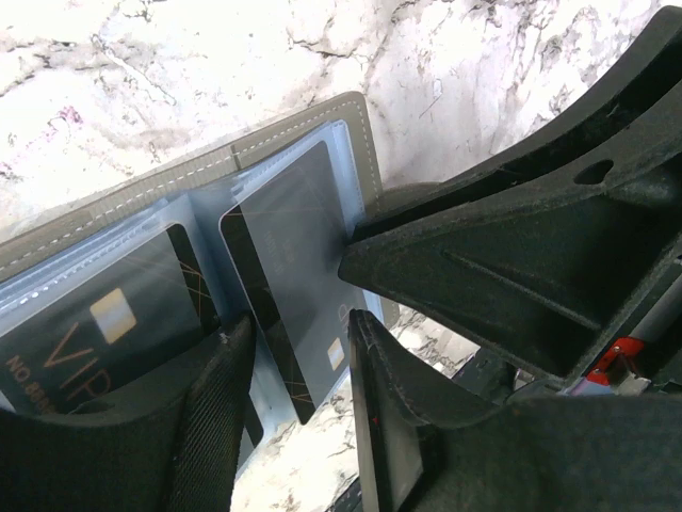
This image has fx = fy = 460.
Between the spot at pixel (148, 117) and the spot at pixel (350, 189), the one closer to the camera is the spot at pixel (148, 117).
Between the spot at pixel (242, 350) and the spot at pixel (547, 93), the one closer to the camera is the spot at pixel (242, 350).
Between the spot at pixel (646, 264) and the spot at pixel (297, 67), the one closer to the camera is the spot at pixel (646, 264).
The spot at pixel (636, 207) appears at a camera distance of 4.6 in.
